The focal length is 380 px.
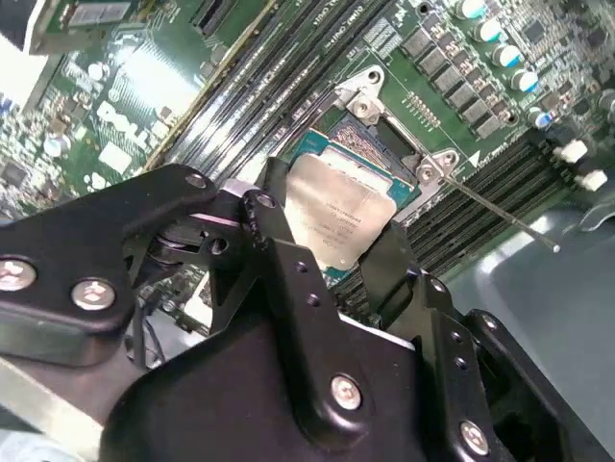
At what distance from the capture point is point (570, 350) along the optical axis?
155mm

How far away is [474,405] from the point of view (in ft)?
0.25

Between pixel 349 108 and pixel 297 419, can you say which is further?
pixel 349 108

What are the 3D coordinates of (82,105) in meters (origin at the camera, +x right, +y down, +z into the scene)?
(-0.107, -0.058, 0.179)

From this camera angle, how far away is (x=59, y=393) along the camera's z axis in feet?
0.18

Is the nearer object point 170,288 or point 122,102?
point 122,102

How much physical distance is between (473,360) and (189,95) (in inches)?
6.19

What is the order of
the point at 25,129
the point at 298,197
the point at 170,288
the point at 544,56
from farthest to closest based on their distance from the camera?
the point at 170,288, the point at 25,129, the point at 544,56, the point at 298,197

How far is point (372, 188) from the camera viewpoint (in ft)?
0.47

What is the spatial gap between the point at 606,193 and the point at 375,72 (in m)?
0.13

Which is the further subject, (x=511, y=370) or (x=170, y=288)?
(x=170, y=288)

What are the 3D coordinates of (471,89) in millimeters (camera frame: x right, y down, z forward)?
(72, -60, 165)

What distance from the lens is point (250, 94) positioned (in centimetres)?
17.4

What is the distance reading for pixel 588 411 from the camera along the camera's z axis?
13.5cm

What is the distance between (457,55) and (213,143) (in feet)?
0.39

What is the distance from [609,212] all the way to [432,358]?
15.1 cm

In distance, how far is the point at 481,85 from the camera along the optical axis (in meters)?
0.17

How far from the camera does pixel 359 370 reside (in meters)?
0.07

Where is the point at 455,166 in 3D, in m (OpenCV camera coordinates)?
(0.075, -0.031, 0.190)

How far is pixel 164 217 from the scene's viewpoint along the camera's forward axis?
0.301ft

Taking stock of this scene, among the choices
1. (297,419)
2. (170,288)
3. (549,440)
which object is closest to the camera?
(297,419)

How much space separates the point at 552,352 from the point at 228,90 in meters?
0.18
